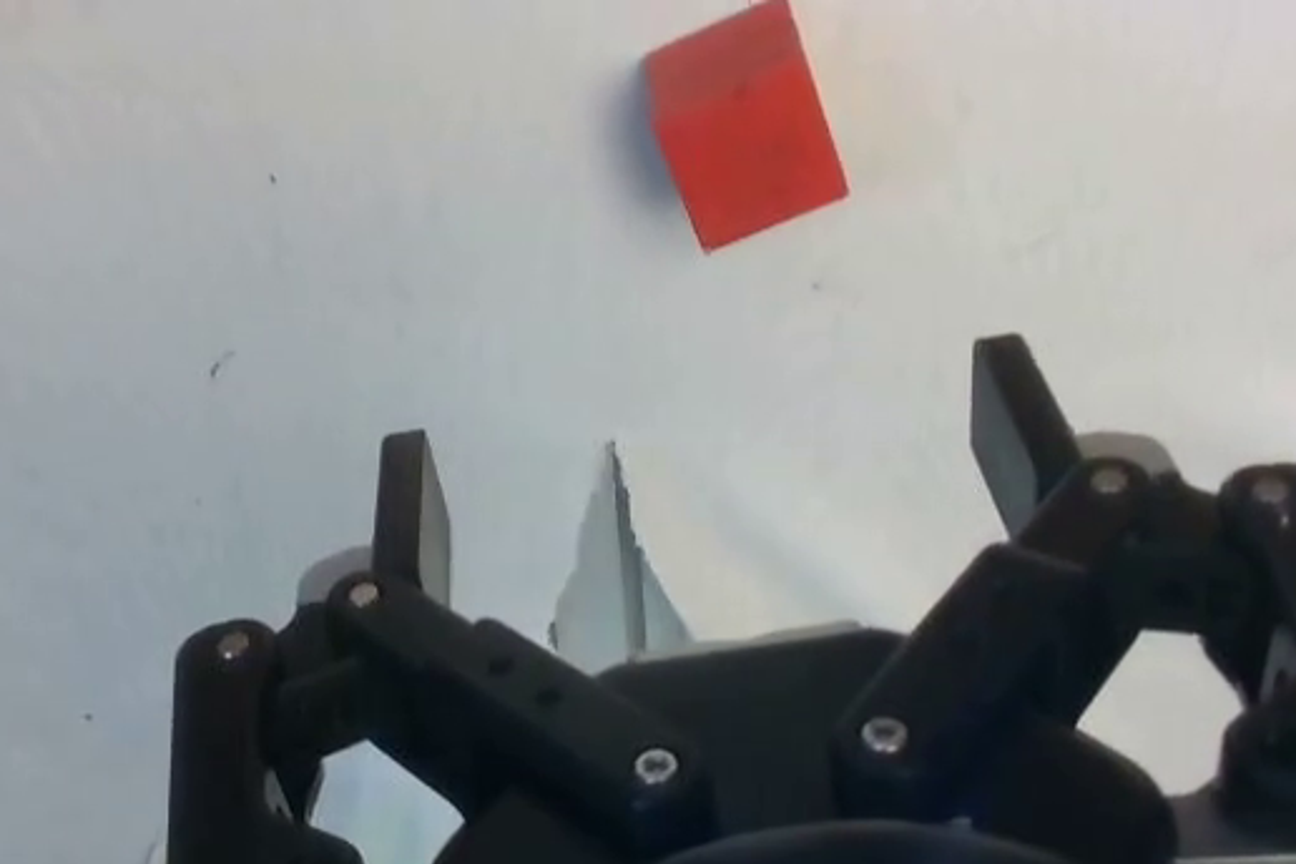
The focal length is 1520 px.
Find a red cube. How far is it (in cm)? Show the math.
Location: (737, 111)
Edges: (663, 155), (817, 93)
Apparent size = √((817 − 663)² + (155 − 93)²) = 166 px
True size ≈ 4.8 cm
Depth = focal length × true size ÷ apparent size = 1520 × 4.8 ÷ 166 = 44.0 cm
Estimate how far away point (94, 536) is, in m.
0.65
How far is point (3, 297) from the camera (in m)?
0.57
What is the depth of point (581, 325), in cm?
57.4
